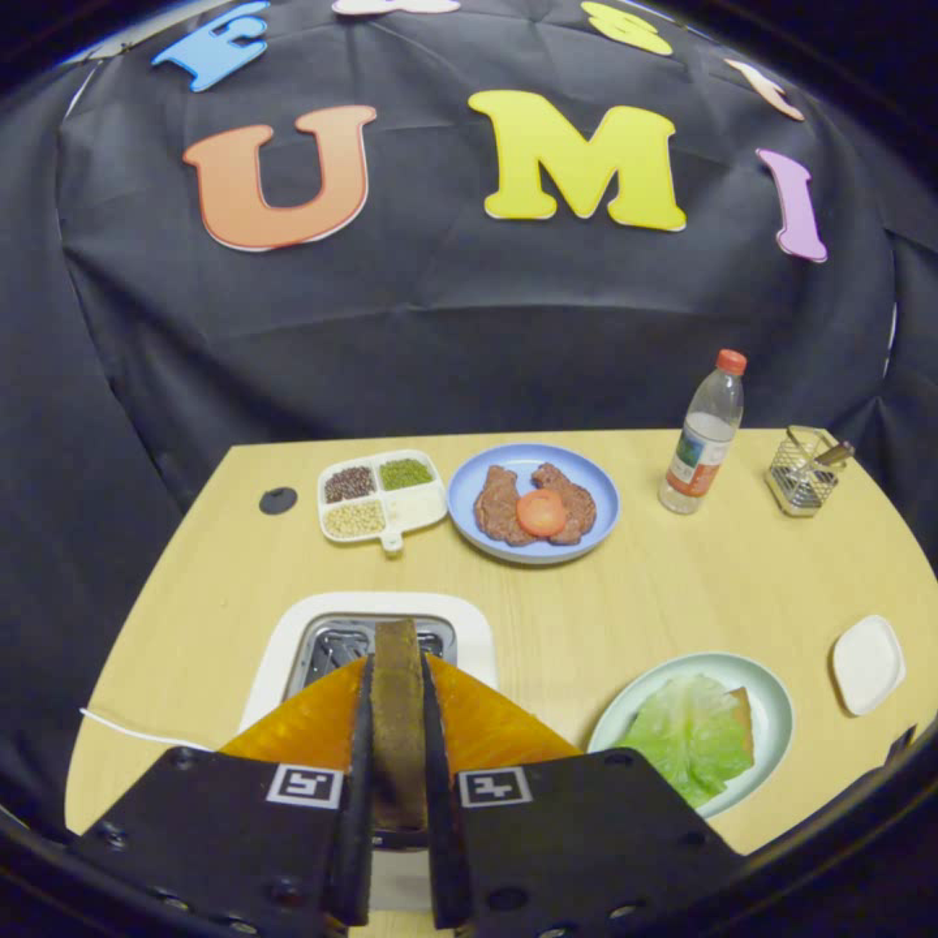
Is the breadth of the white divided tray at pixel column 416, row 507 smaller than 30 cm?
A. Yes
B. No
A
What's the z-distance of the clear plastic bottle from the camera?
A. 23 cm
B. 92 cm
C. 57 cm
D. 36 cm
D
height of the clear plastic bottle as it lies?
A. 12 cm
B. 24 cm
B
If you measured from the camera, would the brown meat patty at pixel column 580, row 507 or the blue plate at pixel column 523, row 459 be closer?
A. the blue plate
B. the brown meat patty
B
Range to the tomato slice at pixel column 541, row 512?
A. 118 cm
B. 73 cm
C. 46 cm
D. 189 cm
C
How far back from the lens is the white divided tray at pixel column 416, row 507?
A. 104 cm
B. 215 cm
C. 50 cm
C
